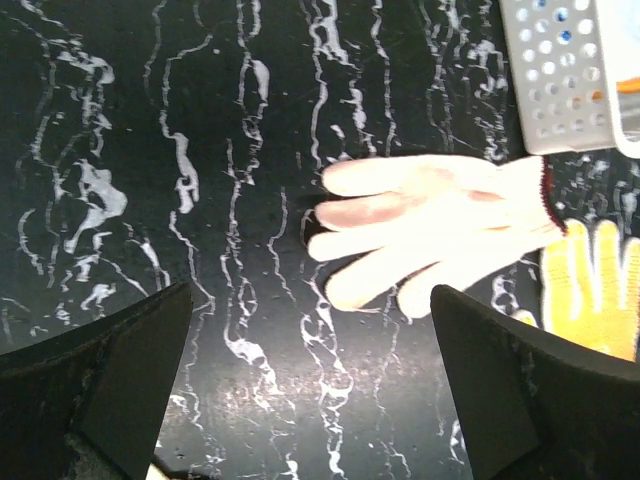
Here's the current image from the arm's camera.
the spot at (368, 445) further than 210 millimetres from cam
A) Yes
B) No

A

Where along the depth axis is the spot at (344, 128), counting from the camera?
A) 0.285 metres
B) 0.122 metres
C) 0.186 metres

A

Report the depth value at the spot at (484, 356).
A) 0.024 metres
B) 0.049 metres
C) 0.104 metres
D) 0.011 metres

C

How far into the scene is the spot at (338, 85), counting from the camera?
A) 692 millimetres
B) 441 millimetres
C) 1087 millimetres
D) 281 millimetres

D

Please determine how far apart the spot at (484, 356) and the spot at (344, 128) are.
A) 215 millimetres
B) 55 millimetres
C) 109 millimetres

A

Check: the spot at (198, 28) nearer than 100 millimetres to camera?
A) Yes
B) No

B

